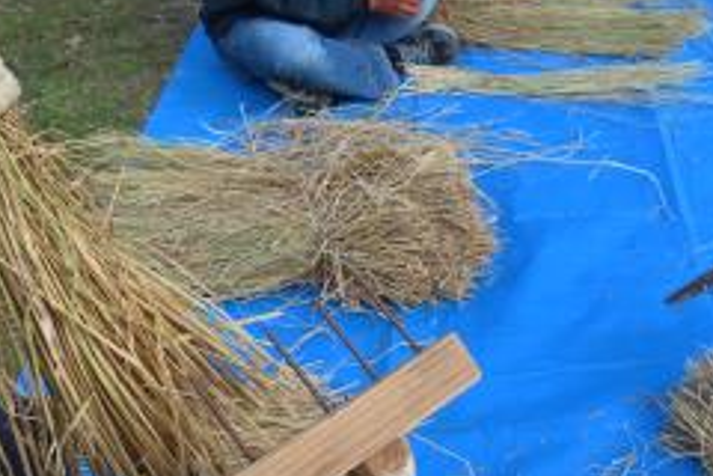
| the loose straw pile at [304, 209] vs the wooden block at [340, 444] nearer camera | wooden block |
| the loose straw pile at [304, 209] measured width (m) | 0.27 |
